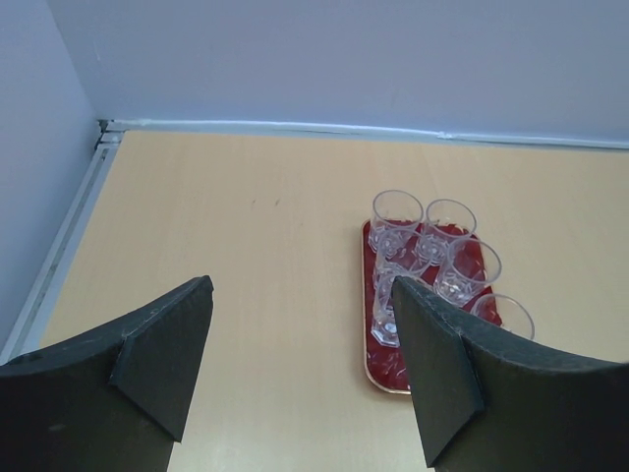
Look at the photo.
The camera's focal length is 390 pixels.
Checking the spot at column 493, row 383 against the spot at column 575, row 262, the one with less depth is the spot at column 493, row 383.
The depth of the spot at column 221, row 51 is 0.583 m.
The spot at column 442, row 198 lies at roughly 0.592 m from the camera.
